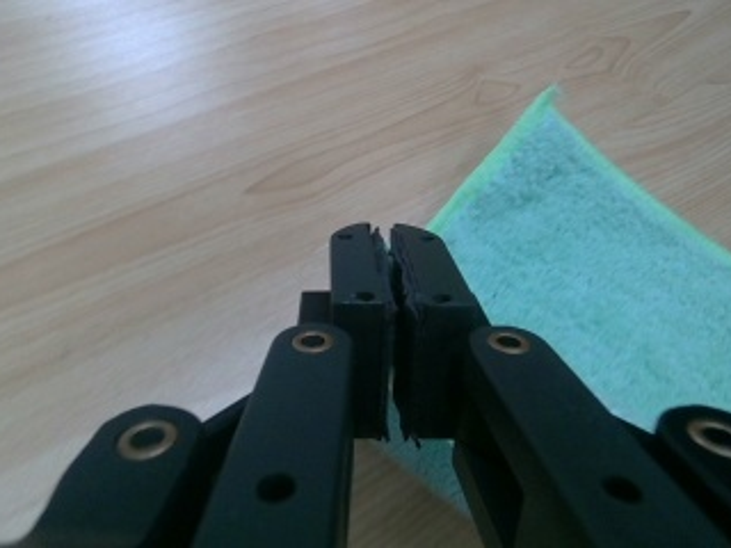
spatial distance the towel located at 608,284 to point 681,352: 3.6 centimetres
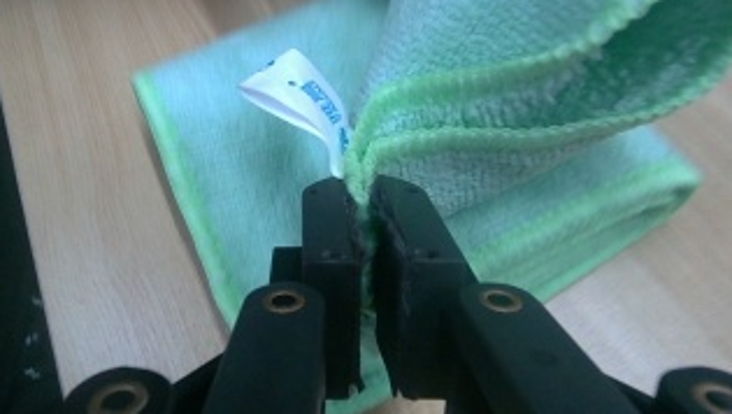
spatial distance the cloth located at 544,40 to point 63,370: 15.0 centimetres
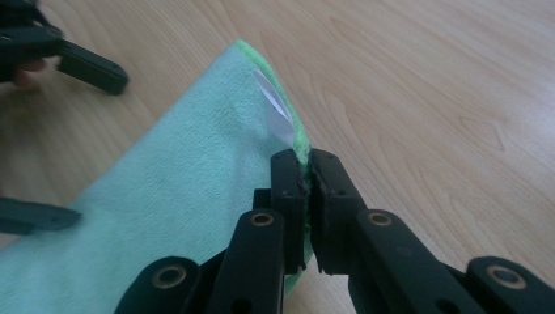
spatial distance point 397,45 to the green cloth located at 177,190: 18.9 centimetres
